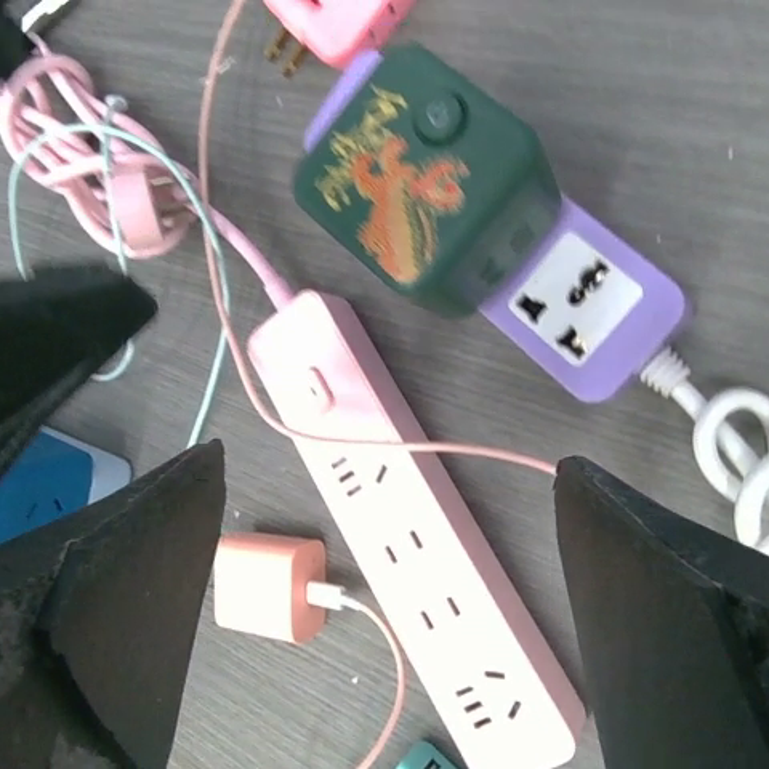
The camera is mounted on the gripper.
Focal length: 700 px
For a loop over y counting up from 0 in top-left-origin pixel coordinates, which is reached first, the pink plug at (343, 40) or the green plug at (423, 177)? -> The pink plug.
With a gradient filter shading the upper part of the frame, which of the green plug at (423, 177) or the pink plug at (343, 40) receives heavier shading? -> The pink plug.
